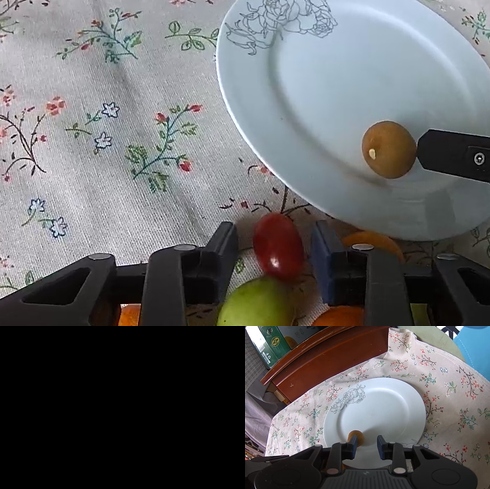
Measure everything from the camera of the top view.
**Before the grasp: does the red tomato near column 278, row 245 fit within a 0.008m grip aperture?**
no

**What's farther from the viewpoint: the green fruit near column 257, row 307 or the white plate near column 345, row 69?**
the white plate

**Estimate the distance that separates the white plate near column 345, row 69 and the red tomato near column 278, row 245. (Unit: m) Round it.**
0.13m

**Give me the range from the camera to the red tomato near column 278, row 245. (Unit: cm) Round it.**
15cm

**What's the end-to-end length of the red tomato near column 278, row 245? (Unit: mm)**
30mm

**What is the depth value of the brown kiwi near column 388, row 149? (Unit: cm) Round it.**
19cm

